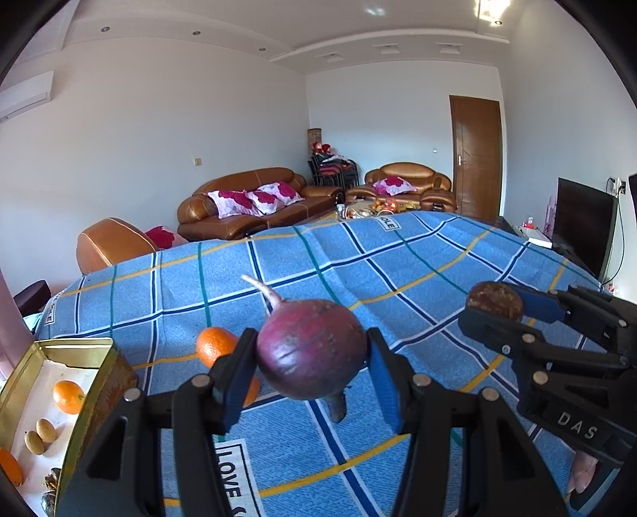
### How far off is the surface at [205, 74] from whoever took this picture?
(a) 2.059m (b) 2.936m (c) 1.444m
a

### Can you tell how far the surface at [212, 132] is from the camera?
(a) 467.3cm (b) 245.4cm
b

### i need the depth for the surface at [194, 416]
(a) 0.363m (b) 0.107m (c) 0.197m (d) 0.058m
d

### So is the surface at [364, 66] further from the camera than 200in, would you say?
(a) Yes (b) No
b

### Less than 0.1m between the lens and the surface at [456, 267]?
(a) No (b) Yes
a

